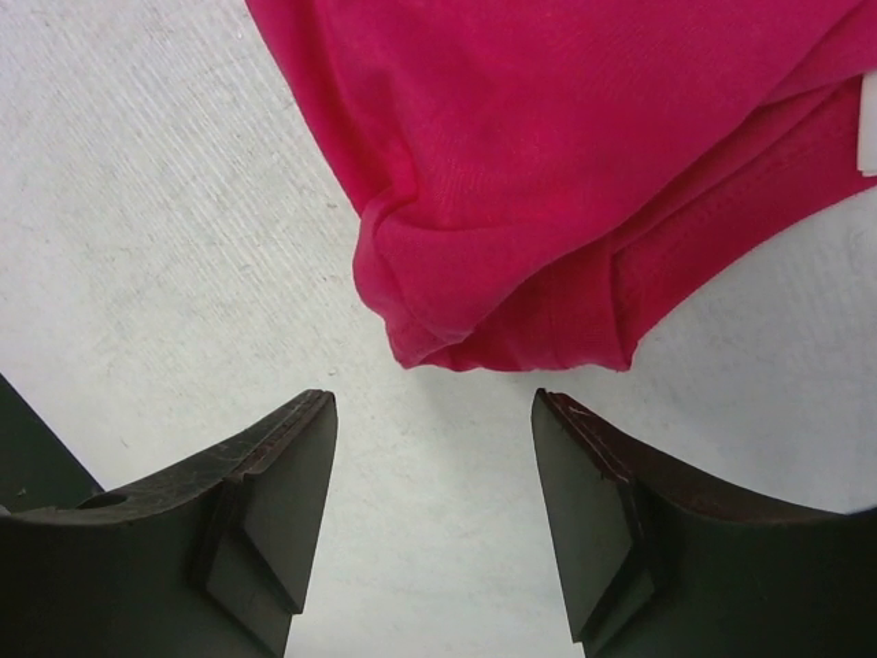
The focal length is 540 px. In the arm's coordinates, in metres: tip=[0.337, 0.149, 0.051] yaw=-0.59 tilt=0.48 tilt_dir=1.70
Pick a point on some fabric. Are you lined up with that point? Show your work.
Fabric: pixel (552, 165)
Where the gripper would land: (450, 351)
Gap right in the picture ≈ 0.026 m
Gap up in the picture ≈ 0.061 m
Picture right, in the arm's axes = (cos(yaw), sin(yaw)) = (cos(-0.59), sin(-0.59)) = (0.831, -0.556)
Picture up, in the arm's axes = (-sin(yaw), cos(yaw)) = (0.556, 0.831)
Move = gap right × picture right + gap up × picture up = 0.026 × (0.831, -0.556) + 0.061 × (0.556, 0.831) = (0.056, 0.036) m
New position = tip + move = (0.337, 0.149) + (0.056, 0.036) = (0.393, 0.185) m
Length of the move = √(0.056² + 0.036²) = 0.067 m
Lined up (within 0.02 m)? 0.067 ≥ 0.02, so no
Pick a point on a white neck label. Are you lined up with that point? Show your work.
White neck label: pixel (872, 130)
Where the gripper would land: (450, 351)
Gap right in the picture ≈ 0.095 m
Gap up in the picture ≈ 0.070 m
Picture right, in the arm's axes = (cos(yaw), sin(yaw)) = (cos(-0.59), sin(-0.59)) = (0.831, -0.556)
Picture up, in the arm's axes = (-sin(yaw), cos(yaw)) = (0.556, 0.831)
Move = gap right × picture right + gap up × picture up = 0.095 × (0.831, -0.556) + 0.070 × (0.556, 0.831) = (0.118, 0.005) m
New position = tip + move = (0.337, 0.149) + (0.118, 0.005) = (0.455, 0.154) m
Length of the move = √(0.118² + 0.005²) = 0.118 m
Lined up (within 0.02 m)? 0.118 ≥ 0.02, so no
